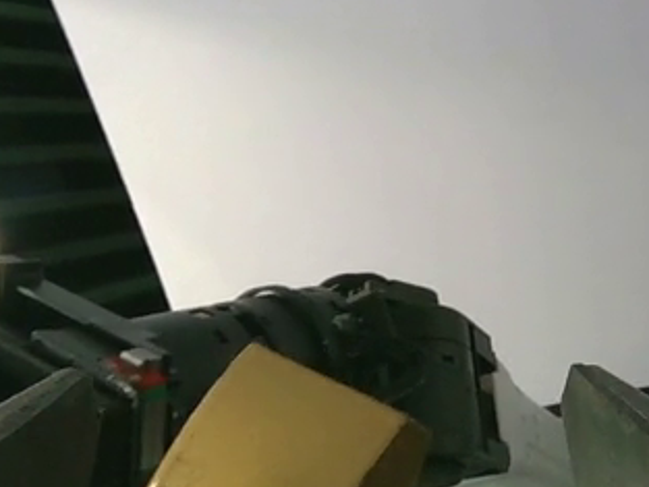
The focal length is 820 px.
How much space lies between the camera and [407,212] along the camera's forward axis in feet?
2.70

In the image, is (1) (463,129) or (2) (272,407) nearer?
(2) (272,407)

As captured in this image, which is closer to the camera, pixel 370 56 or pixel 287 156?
pixel 370 56

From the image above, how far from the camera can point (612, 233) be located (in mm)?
732

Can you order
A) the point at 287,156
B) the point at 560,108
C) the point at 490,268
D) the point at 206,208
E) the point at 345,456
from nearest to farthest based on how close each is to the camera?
the point at 345,456 < the point at 560,108 < the point at 490,268 < the point at 287,156 < the point at 206,208

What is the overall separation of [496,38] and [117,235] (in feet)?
7.59

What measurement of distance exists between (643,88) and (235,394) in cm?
64.3

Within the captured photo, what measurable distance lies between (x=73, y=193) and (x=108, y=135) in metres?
1.88

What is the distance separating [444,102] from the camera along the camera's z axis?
78.4cm

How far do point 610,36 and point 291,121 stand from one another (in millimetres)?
331

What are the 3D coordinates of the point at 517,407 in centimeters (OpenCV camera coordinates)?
(9.5, 8.1, 39.4)

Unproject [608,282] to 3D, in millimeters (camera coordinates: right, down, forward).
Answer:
(263, 36, 740)

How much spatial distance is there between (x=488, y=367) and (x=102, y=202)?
2.62 m

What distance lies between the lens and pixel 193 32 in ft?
2.98

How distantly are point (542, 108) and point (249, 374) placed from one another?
25.37 inches

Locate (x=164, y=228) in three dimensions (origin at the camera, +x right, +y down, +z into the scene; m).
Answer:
(-0.187, -0.016, 0.973)

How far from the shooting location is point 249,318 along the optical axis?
0.925 ft

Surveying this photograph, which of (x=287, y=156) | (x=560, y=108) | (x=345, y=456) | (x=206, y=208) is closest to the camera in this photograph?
(x=345, y=456)

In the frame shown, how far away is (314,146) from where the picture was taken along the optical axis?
0.86m

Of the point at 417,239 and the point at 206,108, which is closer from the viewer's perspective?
the point at 417,239

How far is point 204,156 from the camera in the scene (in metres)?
0.93

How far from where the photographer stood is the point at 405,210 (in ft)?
2.70

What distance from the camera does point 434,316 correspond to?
347 mm
